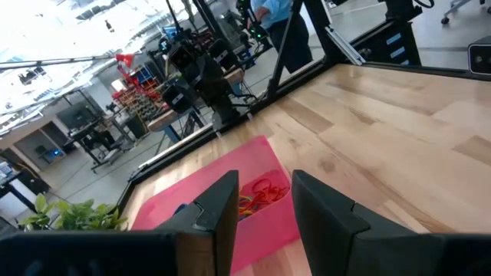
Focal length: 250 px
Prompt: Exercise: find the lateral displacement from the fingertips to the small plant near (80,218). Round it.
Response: left: 10 in

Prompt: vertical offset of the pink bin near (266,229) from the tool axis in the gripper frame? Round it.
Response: down: 5 in

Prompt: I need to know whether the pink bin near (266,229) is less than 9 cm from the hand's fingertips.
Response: no

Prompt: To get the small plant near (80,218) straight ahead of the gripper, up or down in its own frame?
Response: down

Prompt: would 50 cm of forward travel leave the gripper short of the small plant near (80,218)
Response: no

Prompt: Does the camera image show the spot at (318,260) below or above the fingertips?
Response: below

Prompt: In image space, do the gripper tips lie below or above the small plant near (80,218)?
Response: above

